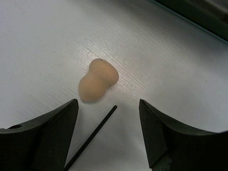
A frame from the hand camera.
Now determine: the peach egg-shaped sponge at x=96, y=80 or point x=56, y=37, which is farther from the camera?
Point x=56, y=37.

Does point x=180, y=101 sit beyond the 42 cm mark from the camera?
No.

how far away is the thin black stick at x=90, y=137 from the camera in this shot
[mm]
181 mm.

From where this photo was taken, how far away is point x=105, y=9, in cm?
19.4 cm.

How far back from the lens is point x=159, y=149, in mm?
87 mm.

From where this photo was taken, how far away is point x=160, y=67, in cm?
19.8 cm.

